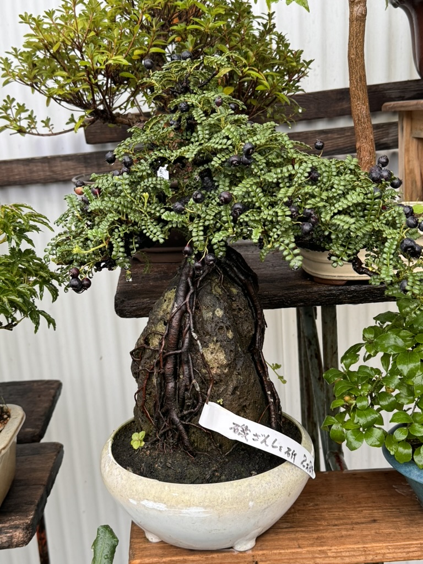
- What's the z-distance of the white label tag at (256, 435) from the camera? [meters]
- 0.678 m
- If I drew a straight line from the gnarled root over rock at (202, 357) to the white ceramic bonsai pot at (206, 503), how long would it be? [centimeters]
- 11.3 cm
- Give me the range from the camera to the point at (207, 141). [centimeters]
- 65.6 cm
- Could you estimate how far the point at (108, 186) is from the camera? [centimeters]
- 67.9 cm
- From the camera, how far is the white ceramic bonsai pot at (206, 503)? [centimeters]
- 65.5 cm
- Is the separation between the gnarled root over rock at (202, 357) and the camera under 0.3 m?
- no
